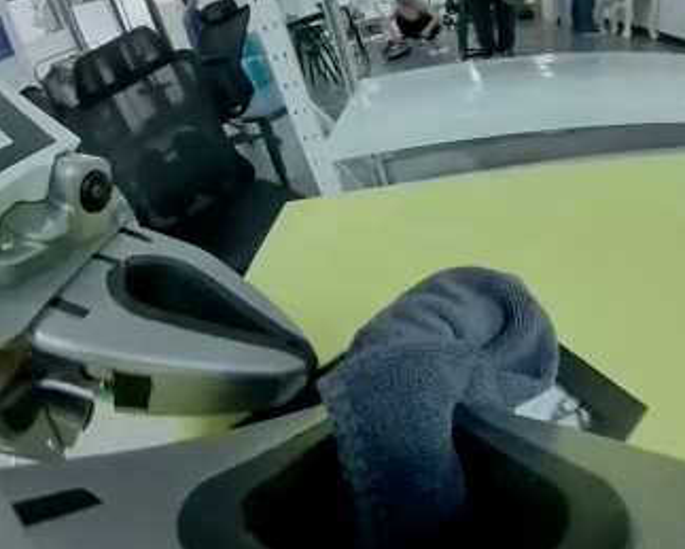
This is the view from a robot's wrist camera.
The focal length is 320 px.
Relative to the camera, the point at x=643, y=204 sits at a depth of 16.1 cm.
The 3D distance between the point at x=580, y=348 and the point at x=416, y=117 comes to 67.4 cm.
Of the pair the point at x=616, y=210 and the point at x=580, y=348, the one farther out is the point at x=616, y=210.
